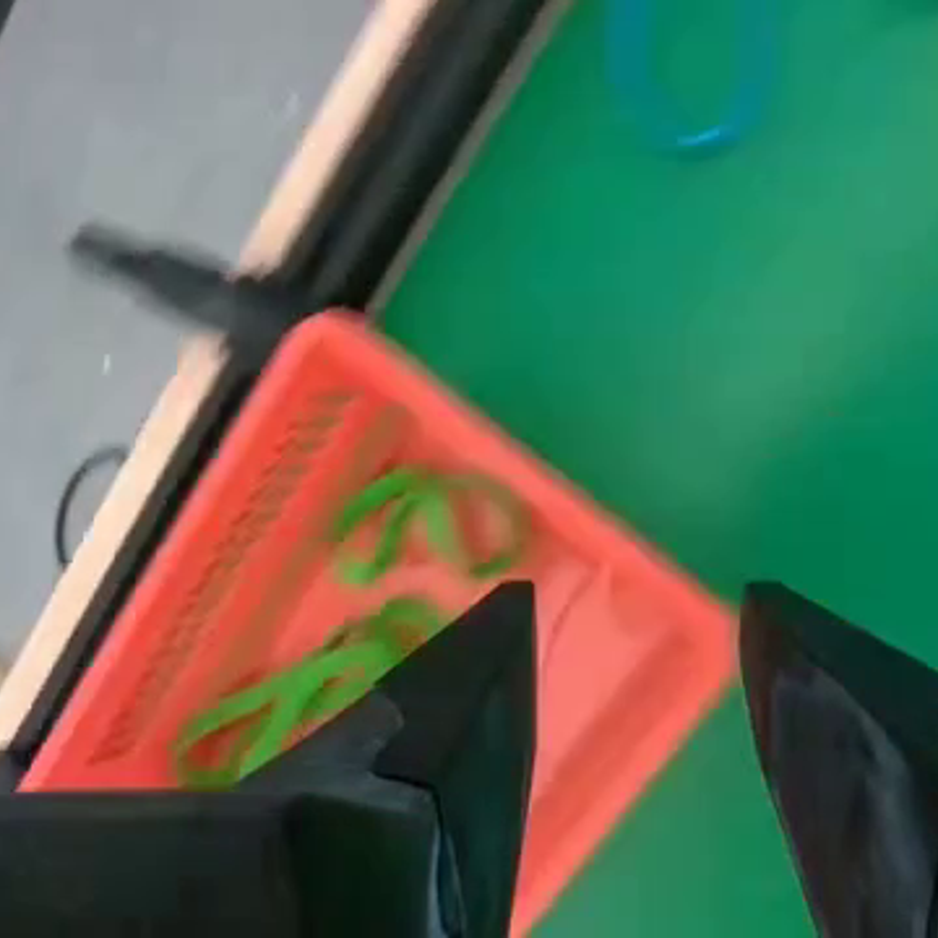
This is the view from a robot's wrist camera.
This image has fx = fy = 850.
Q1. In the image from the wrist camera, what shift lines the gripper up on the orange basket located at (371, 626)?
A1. left 0.062 m, down 0.062 m

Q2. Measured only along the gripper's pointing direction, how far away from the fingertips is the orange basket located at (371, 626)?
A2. about 0.107 m

